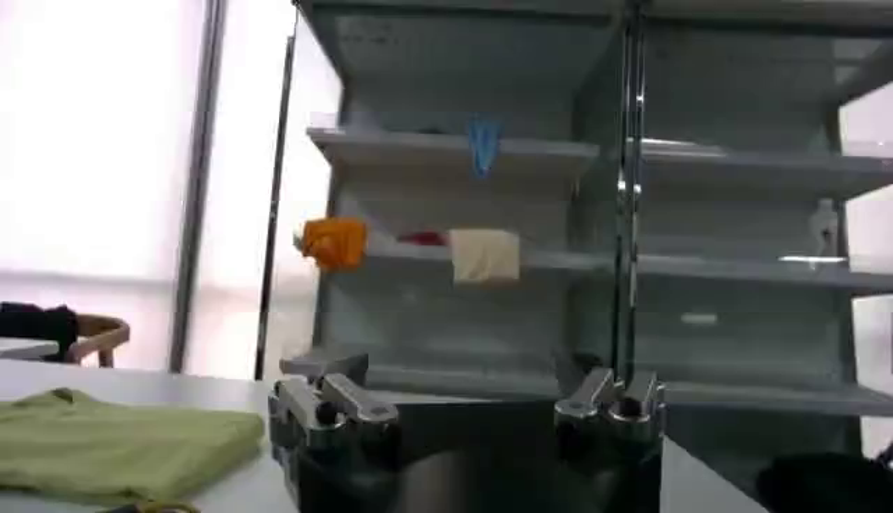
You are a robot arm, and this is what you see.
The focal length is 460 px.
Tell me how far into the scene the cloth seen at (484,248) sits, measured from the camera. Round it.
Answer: The depth of the cloth seen at (484,248) is 133 cm.
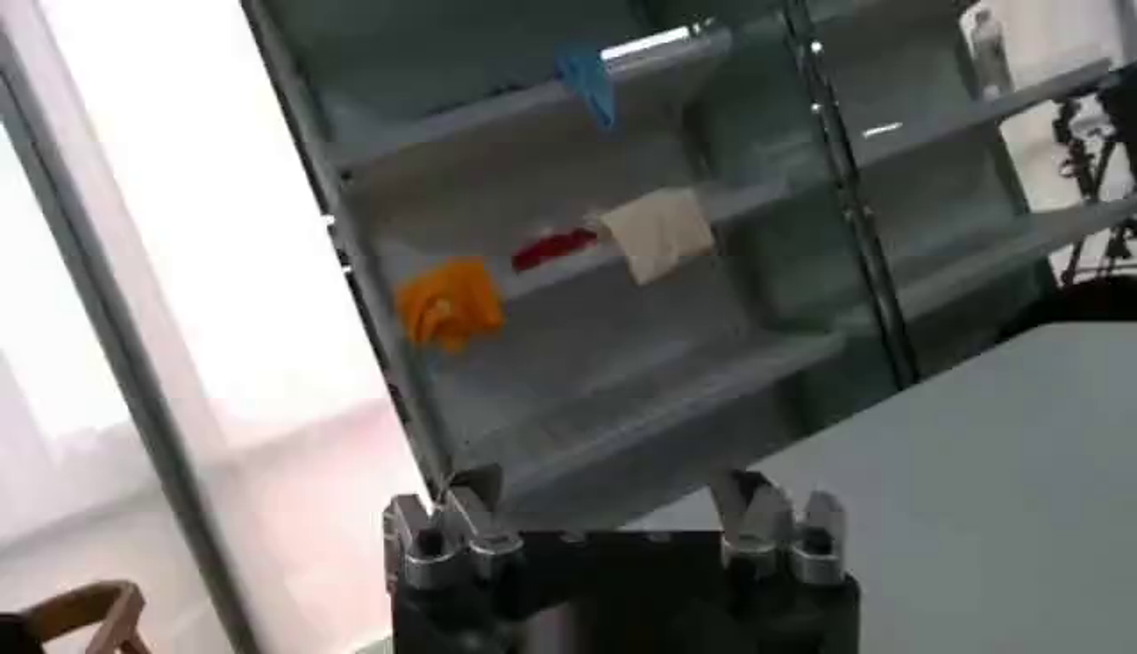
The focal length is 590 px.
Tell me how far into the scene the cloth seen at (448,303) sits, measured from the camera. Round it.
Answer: The depth of the cloth seen at (448,303) is 108 cm.
